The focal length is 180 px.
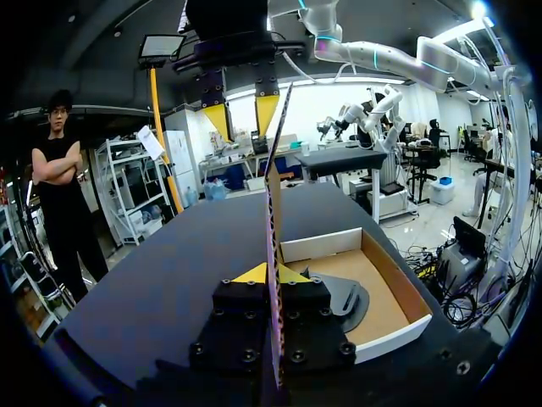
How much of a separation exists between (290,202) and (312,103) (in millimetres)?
4594

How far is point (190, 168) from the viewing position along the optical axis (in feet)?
14.072

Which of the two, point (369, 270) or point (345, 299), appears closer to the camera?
point (345, 299)

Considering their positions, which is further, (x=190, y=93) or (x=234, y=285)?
(x=190, y=93)

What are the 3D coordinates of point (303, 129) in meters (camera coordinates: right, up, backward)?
(0.823, 1.852, -4.452)

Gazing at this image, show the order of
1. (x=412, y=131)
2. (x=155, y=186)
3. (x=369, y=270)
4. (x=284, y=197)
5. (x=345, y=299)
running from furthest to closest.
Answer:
(x=412, y=131) → (x=155, y=186) → (x=284, y=197) → (x=369, y=270) → (x=345, y=299)

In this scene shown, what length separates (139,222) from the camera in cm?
243.7

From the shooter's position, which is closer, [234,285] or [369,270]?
[234,285]

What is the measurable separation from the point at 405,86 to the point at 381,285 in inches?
255.23

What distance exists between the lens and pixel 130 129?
314.5 centimetres

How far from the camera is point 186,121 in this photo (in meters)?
4.152

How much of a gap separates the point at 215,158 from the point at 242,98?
187.2cm

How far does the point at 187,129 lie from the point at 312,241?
4996 millimetres

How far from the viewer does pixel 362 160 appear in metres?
1.259

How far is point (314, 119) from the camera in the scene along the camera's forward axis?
4343 mm

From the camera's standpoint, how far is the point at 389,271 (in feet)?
0.599

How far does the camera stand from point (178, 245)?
0.419m

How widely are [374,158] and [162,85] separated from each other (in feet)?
15.143

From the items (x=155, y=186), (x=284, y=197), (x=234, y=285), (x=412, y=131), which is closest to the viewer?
(x=234, y=285)

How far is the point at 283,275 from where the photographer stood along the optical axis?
93 mm

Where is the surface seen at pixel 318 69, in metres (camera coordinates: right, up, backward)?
(1.222, 3.412, -3.718)

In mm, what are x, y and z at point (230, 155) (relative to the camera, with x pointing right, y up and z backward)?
(-1137, 1186, -4689)

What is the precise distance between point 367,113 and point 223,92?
151.2 centimetres
